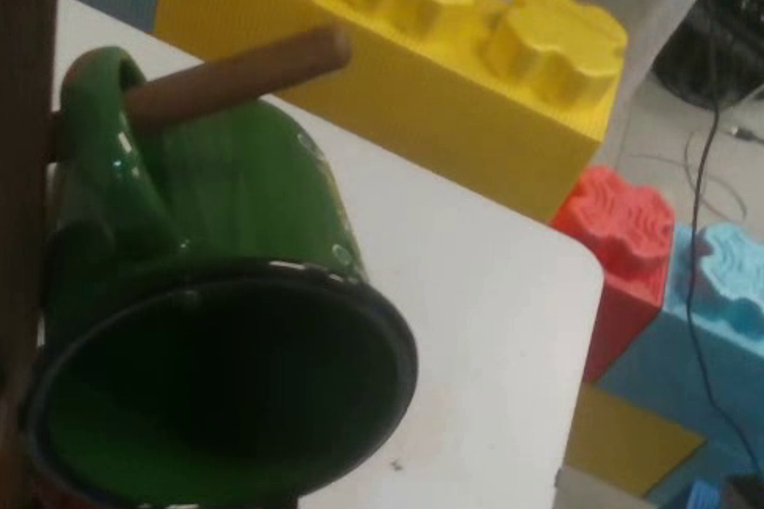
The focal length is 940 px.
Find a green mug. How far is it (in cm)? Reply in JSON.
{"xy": [226, 365], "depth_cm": 26.4}
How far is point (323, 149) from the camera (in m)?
0.60
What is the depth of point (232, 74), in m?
0.18
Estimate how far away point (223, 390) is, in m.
0.26
